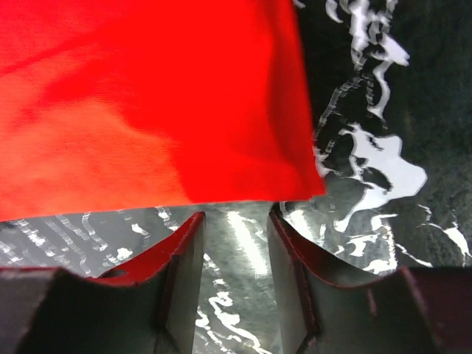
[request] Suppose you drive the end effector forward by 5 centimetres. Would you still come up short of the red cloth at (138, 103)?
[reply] Nope
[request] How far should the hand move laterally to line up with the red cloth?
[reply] Left by 4.2 centimetres
